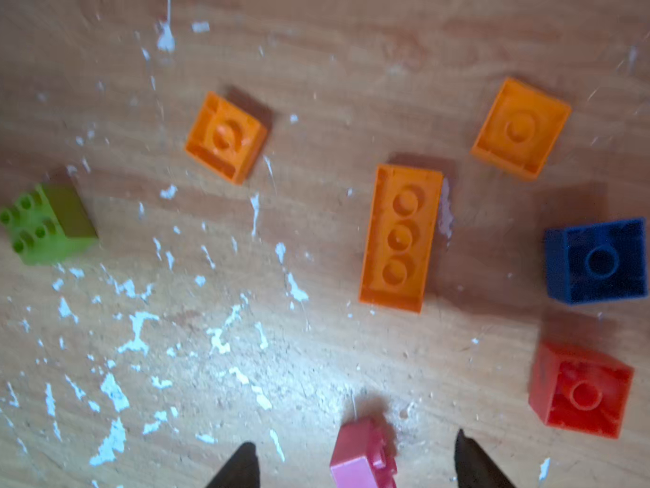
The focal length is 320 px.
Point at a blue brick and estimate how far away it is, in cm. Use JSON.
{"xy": [596, 260], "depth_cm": 14.2}
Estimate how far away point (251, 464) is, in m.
0.09
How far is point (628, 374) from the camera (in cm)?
14.0
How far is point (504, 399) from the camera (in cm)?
17.1
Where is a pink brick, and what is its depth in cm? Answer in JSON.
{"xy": [363, 474], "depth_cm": 15.2}
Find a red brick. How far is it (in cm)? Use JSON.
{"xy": [581, 391], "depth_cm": 14.8}
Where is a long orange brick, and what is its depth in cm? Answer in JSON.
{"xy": [400, 239], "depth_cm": 15.9}
